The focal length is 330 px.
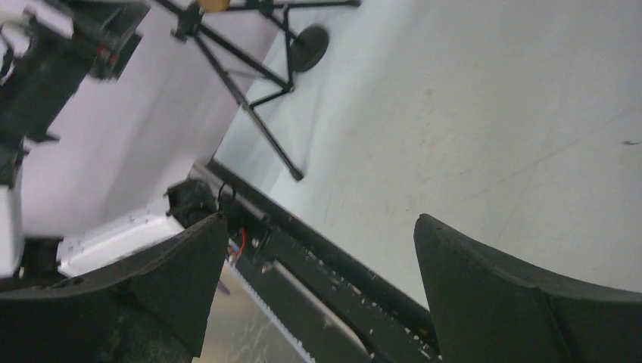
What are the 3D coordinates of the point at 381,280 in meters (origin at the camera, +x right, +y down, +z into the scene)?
(0.078, 0.134, 0.440)

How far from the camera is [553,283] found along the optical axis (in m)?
0.073

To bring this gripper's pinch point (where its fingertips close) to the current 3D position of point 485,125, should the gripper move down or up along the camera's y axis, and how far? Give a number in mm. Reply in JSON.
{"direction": "up", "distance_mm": 88}

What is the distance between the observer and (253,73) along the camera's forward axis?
2.808ft

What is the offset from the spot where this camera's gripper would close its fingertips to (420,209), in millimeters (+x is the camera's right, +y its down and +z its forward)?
(130, 21, 284)

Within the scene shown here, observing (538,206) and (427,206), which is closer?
(538,206)

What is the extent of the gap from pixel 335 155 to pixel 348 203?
0.095m

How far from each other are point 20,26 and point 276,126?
414mm

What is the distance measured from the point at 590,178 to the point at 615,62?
0.132 meters

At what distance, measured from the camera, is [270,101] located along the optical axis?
746mm

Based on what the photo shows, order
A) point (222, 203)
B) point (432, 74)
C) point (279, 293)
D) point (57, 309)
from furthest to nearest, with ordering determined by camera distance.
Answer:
point (222, 203)
point (279, 293)
point (432, 74)
point (57, 309)

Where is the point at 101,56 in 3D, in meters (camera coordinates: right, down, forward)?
(-0.275, -0.155, 0.399)

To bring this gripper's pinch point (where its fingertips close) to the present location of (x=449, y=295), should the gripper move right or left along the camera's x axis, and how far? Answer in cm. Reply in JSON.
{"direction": "right", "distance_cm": 4.3}

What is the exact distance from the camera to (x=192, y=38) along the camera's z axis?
534 millimetres

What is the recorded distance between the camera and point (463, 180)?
1.340 ft

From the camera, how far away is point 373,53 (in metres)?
0.584

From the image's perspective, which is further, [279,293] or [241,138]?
[241,138]

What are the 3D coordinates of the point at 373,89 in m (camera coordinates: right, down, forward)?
(0.085, -0.157, 0.556)

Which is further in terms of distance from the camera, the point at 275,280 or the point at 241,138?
the point at 241,138

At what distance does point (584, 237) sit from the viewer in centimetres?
31.5

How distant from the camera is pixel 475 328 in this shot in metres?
0.090

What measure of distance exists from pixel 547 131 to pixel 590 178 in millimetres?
68

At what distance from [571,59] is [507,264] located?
405 mm

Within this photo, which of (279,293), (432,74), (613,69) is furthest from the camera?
(279,293)

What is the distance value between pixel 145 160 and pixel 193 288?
0.809 meters

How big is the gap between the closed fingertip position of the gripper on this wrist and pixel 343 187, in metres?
0.381

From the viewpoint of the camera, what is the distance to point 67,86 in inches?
15.55
